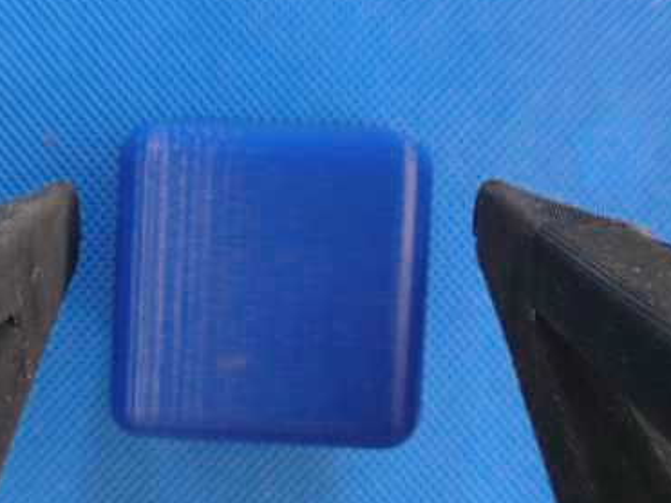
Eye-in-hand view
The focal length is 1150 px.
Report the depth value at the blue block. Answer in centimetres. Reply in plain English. It's roughly 14.7 cm from the lens.
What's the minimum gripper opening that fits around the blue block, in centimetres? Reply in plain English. My estimate is 4.0 cm.
